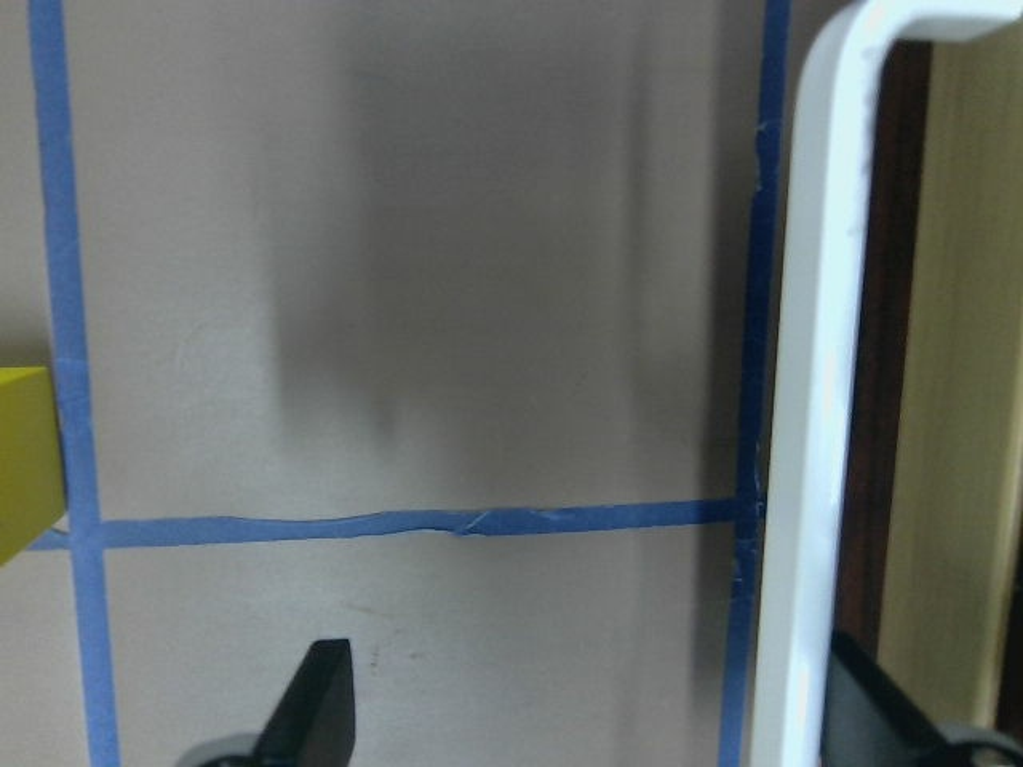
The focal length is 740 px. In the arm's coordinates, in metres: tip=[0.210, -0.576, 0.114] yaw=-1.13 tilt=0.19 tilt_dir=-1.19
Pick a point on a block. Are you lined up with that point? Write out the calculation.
Block: at (29, 448)
Spot straight below the gripper: (489, 501)
Gap right in the image: about -0.145 m
Gap up in the image: about 0.033 m
Image right, in the arm's axes = (cos(yaw), sin(yaw)) = (cos(-1.13), sin(-1.13)) = (0.427, -0.904)
Image up, in the arm's axes = (-sin(yaw), cos(yaw)) = (0.904, 0.427)
Move = gap right * image right + gap up * image up = -0.145 * (0.427, -0.904) + 0.033 * (0.904, 0.427) = (-0.032, 0.145) m
Goal = tip + move = (0.210, -0.576) + (-0.032, 0.145) = (0.178, -0.431) m
Distance to move = sqrt((-0.032)^2 + 0.145^2) = 0.148 m
Lined up (within 0.02 m)? 0.148 >= 0.02, so no
